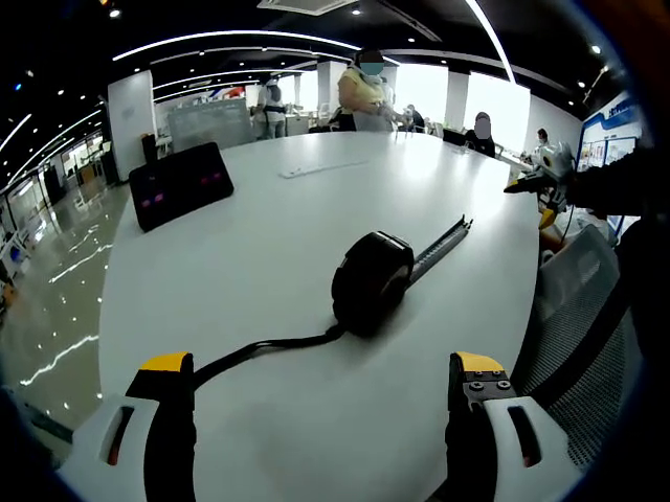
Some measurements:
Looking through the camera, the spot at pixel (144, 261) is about 28 cm away.
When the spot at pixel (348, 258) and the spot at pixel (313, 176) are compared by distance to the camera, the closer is the spot at pixel (348, 258).
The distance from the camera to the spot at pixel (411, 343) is 21 cm.
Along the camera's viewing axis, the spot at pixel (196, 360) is 17 cm out.
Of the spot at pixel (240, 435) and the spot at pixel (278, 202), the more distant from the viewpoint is the spot at pixel (278, 202).
